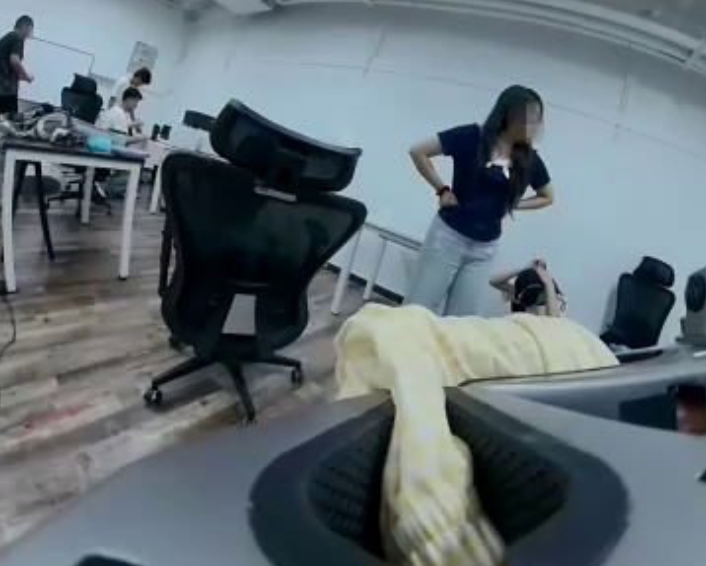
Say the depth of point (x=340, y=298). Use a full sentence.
The z-distance from the camera to point (x=340, y=298) is 2.18 meters.
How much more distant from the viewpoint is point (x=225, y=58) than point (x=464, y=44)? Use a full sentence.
The additional distance from the camera to point (x=225, y=58), beyond point (x=464, y=44), is 1.60 meters.
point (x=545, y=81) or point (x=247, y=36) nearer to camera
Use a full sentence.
Of point (x=545, y=81) and point (x=247, y=36), the camera is closer to point (x=545, y=81).
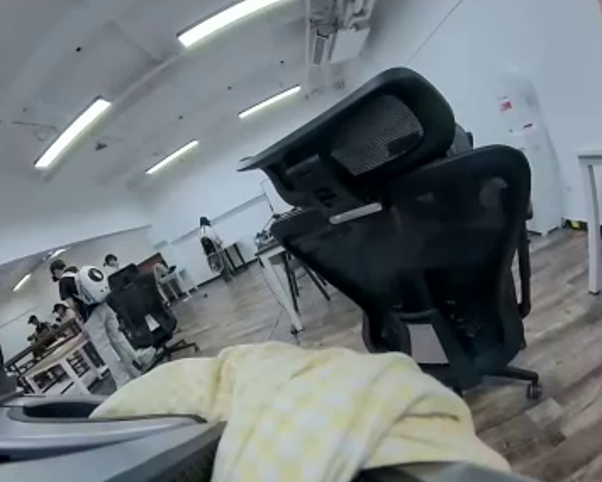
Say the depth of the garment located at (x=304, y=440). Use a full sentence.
The z-distance from the camera to the garment located at (x=304, y=440) is 0.07 meters.
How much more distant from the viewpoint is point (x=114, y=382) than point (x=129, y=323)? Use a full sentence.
The additional distance from the camera to point (x=114, y=382), beyond point (x=129, y=323), is 0.38 meters.
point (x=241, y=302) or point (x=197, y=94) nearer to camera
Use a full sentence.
Of point (x=241, y=302) and point (x=197, y=94), the camera is closer to point (x=241, y=302).
